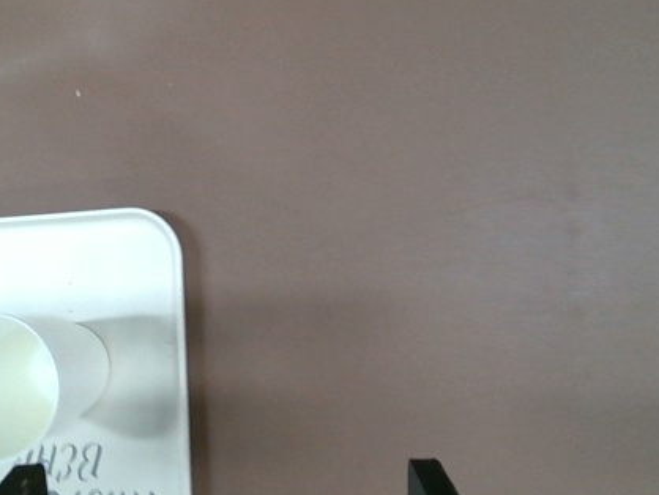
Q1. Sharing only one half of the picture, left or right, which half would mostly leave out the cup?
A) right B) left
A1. A

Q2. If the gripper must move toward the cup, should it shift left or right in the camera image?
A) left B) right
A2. A

